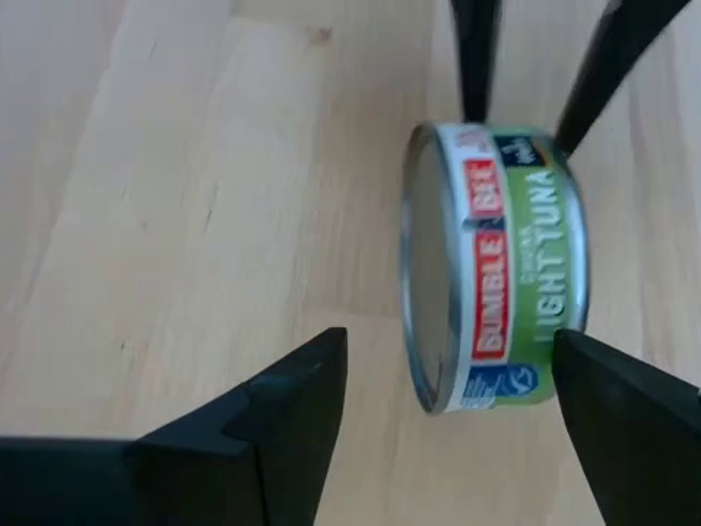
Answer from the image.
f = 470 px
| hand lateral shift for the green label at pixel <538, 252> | Right: 2 centimetres |
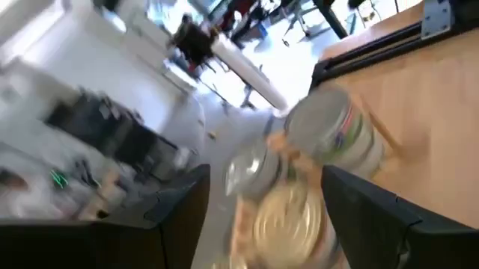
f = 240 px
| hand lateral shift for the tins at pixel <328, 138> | Right: 9 centimetres |
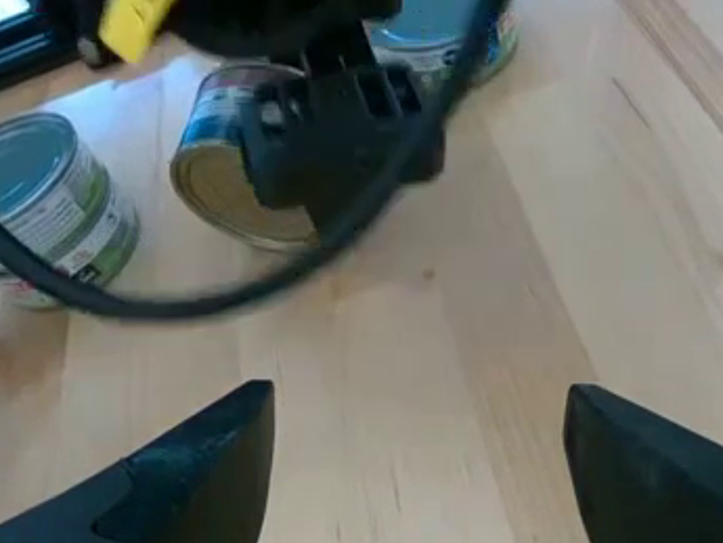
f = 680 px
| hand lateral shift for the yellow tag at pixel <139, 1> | Left: 7 centimetres |
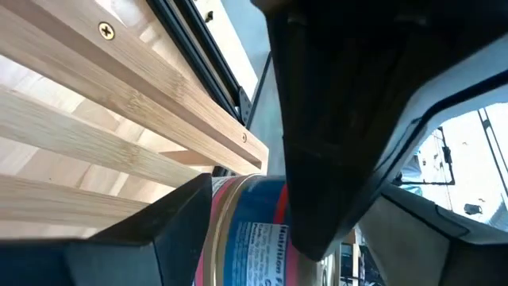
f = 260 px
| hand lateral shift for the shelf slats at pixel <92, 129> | Left: 8 centimetres |
